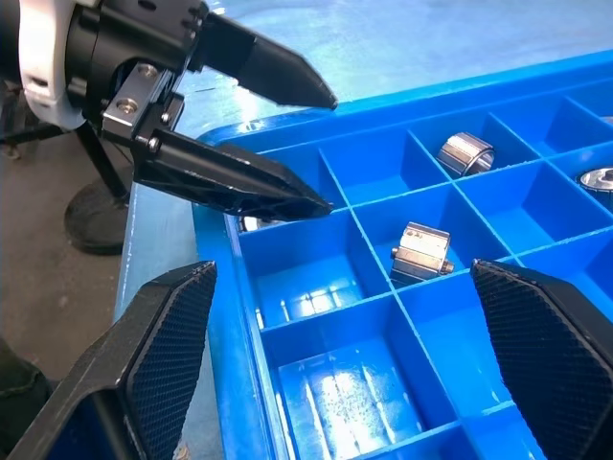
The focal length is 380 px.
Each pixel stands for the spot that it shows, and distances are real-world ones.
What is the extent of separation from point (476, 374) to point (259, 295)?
0.11 m

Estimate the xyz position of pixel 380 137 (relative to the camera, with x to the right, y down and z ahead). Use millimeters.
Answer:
(47, -53, 220)

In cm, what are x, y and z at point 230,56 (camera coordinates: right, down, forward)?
(-3.3, -8.2, 17.9)

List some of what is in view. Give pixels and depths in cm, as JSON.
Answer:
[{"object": "blue tray", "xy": [335, 393], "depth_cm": 16.9}]

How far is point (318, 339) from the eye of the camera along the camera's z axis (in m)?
0.17

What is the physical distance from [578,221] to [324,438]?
0.17 meters

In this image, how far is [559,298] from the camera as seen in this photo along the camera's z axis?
2.84 inches

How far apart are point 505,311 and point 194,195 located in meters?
0.10

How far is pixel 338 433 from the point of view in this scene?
0.16 m

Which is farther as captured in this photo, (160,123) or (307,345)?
(307,345)

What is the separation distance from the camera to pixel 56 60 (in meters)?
0.12

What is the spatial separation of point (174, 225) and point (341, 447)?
0.575 feet

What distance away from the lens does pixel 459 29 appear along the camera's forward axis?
45.2cm

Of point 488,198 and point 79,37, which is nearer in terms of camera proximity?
point 79,37

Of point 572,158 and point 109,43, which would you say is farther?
point 572,158

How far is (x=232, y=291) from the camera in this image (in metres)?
0.14

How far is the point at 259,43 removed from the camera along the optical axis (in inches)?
6.89

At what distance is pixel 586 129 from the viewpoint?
0.783 feet
